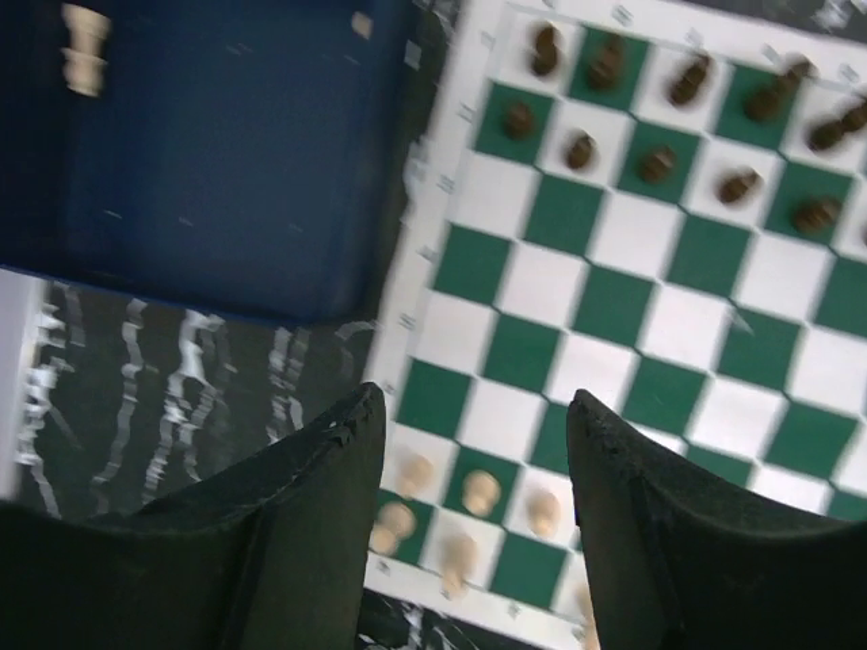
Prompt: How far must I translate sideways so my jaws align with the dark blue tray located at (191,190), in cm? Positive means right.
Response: -15.7

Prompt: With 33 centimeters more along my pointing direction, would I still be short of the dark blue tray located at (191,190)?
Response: no

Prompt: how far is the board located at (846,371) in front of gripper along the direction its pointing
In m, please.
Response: 0.083

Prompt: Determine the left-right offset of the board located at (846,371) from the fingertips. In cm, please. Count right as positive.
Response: 17.8

